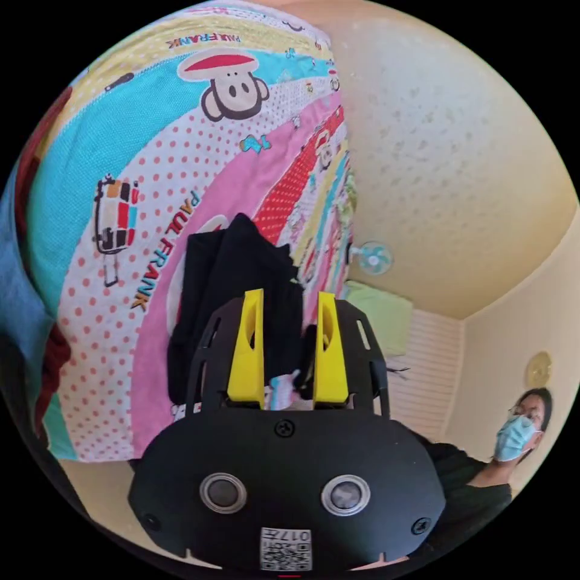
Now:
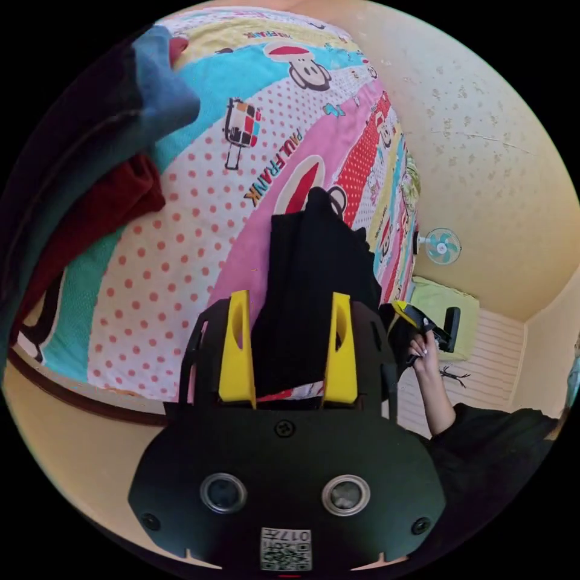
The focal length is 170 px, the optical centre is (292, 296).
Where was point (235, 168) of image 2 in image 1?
[115, 280]
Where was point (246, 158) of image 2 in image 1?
[124, 263]
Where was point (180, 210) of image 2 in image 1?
[82, 347]
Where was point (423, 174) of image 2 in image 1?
[362, 191]
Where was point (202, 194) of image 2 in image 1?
[93, 326]
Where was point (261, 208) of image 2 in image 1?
[151, 310]
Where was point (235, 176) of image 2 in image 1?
[117, 290]
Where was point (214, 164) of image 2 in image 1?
[94, 288]
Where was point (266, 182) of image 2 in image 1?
[152, 278]
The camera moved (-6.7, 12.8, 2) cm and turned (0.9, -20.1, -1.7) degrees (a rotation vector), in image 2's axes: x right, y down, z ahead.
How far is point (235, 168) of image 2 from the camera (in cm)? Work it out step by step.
Same point in image 1: (115, 280)
Lens distortion: too large to triangulate
Depth by eye ≈ 15.5 cm
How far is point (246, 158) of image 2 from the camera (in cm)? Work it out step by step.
Same point in image 1: (124, 263)
Lens distortion: too large to triangulate
Depth by eye ≈ 15.9 cm
